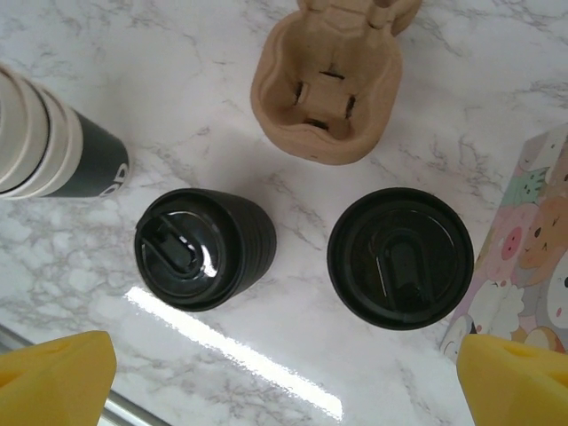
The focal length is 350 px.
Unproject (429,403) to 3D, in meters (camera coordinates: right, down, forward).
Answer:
(0.132, 0.171, 0.315)

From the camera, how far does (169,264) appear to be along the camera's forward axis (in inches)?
9.39

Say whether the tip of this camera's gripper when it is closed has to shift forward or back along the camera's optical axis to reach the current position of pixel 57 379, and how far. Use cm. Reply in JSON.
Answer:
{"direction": "back", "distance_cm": 2.1}

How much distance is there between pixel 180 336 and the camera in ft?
1.126

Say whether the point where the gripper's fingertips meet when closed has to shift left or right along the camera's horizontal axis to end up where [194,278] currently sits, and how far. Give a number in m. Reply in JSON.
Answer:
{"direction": "left", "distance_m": 0.061}

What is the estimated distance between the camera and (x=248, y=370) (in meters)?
0.335

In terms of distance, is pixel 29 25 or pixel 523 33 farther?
pixel 29 25

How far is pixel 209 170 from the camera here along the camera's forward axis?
13.66 inches

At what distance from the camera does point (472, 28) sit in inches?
12.78

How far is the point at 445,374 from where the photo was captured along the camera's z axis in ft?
1.033

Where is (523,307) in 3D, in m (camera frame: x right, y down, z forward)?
(0.151, 0.058, 0.219)

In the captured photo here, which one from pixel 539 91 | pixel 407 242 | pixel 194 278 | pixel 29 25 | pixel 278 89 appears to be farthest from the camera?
pixel 29 25

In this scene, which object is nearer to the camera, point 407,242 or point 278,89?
point 407,242

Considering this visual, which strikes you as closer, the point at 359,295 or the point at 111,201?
the point at 359,295

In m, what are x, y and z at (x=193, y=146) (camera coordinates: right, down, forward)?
(-0.090, -0.069, 0.349)

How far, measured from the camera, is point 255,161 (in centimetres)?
34.2

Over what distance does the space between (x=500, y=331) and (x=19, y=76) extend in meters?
0.357

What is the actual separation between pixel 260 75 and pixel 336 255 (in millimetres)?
146

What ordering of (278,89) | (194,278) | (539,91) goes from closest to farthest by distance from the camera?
(194,278), (278,89), (539,91)

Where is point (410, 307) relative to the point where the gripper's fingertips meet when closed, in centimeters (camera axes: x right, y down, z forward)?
(7.3, 1.7, 10.8)

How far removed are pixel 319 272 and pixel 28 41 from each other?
1.299 ft

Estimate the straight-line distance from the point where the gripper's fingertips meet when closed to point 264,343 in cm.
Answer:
25.6

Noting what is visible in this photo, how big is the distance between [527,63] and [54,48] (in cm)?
47.5

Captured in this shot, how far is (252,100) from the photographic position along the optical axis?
0.860 feet

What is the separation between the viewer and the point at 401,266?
0.204 meters

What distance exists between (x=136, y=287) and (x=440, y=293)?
0.283 meters

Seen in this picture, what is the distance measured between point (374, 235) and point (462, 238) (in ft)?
0.173
